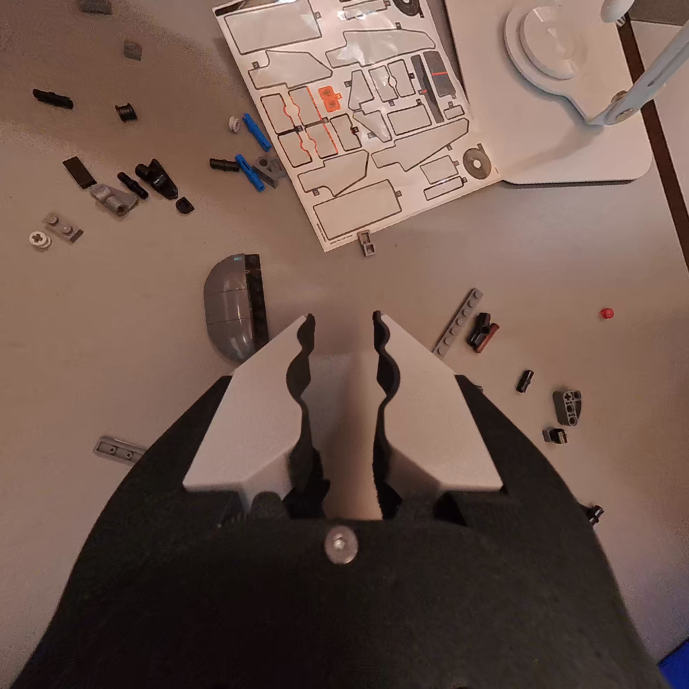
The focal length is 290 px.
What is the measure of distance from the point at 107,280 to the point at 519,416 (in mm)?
262

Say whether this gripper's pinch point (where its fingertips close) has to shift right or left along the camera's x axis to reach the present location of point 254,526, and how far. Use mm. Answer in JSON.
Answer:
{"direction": "left", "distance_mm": 16}

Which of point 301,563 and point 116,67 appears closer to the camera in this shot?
point 301,563

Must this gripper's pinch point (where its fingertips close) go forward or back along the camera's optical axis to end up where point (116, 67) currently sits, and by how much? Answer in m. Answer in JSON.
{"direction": "forward", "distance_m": 0.019}

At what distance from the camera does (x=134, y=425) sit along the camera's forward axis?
15.0 cm

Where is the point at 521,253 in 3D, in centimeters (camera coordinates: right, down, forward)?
(13.0, -6.7, 21.3)

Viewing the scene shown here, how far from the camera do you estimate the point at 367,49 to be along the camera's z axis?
198 mm

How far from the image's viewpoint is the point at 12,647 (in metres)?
0.129

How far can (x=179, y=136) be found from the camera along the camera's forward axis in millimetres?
174

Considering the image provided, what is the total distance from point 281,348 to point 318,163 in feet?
0.474

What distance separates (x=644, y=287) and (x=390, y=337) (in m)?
0.255

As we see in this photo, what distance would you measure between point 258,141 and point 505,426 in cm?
20.6

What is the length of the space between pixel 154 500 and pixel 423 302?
17.2cm

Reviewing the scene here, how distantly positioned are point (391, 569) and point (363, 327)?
0.471 feet

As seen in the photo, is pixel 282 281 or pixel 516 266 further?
pixel 516 266

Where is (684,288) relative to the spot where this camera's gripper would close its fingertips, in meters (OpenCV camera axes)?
(0.282, -0.031, 0.088)

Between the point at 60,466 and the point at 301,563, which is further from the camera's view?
the point at 60,466

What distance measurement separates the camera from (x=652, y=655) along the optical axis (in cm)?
19.1

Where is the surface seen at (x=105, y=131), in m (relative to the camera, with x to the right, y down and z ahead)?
(-0.137, -0.122, 0.165)

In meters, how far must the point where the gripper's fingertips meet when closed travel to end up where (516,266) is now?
0.143

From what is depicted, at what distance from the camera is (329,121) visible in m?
0.191

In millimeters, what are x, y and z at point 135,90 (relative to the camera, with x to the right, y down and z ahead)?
(-124, -151, 172)

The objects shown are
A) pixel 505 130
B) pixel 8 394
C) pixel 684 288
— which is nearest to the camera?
pixel 8 394

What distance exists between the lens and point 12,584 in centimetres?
13.2

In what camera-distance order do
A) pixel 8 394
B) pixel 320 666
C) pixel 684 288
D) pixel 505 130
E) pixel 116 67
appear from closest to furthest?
pixel 320 666 → pixel 8 394 → pixel 116 67 → pixel 505 130 → pixel 684 288

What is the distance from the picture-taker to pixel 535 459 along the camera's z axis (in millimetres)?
68

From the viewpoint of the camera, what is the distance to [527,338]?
204mm
